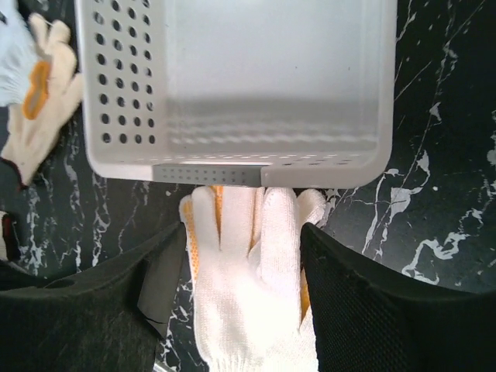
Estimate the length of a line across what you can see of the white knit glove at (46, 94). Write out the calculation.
Real size ≈ 21.0 cm
Edges: (26, 185), (63, 24)
Size in pixels = √((63 − 26)² + (185 − 24)²) = 165 px
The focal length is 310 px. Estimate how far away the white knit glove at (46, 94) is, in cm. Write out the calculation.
Depth = focal length × real size / size in pixels = 310 × 21.0 / 165 = 39.5 cm
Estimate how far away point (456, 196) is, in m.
0.20
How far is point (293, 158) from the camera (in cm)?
21.3
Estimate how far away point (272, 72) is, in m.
0.24
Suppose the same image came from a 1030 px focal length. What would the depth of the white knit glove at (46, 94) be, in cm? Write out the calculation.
Depth = focal length × real size / size in pixels = 1030 × 21.0 / 165 = 131.1 cm
